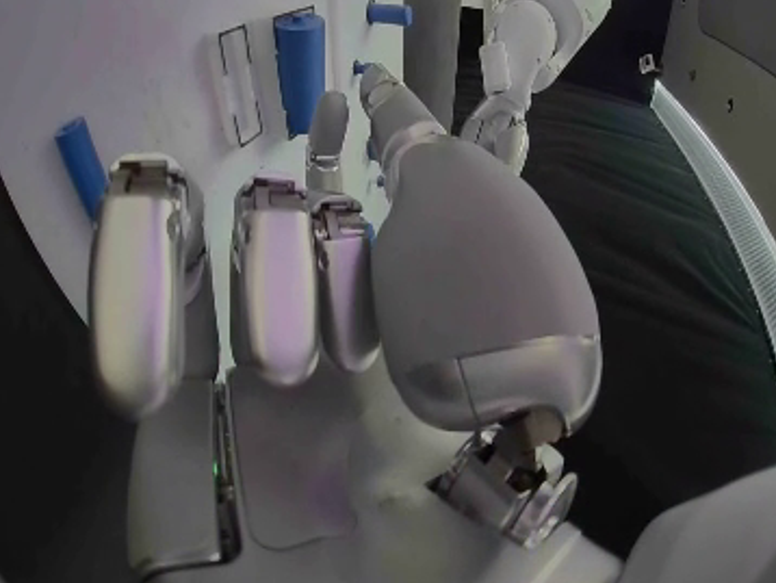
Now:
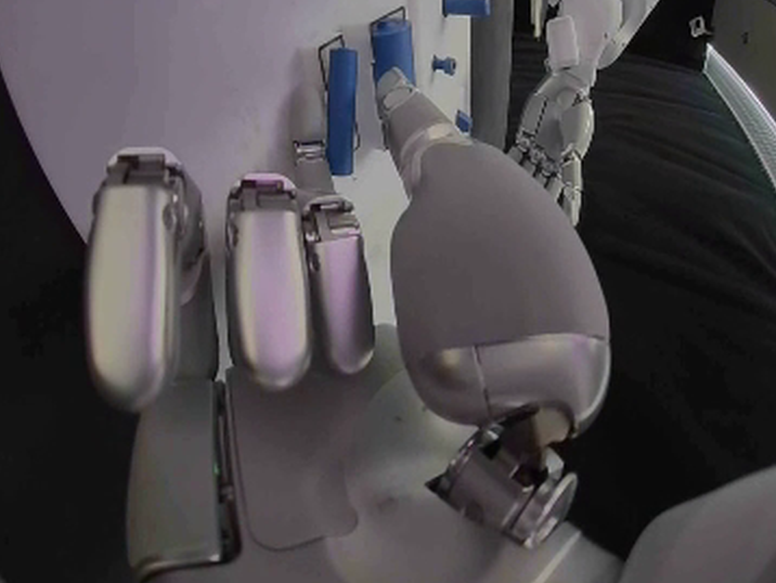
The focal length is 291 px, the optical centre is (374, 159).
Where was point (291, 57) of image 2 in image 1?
[197, 44]
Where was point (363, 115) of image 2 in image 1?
[267, 104]
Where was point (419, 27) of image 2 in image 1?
[338, 29]
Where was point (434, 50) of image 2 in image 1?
[356, 55]
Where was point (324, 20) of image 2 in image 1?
[239, 11]
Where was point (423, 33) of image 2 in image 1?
[344, 37]
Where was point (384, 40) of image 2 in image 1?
[294, 34]
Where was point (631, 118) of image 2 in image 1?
[576, 146]
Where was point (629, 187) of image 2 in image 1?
[571, 210]
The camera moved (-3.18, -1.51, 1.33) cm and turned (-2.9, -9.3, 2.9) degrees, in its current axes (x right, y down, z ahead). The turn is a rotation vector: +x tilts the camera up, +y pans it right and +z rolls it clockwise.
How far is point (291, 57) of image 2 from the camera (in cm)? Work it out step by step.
Same point in image 1: (197, 44)
Lens distortion: too large to triangulate
Depth ~ 13.6 cm
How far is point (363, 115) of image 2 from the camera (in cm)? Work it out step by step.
Same point in image 1: (267, 104)
Lens distortion: too large to triangulate
Depth ~ 17.2 cm
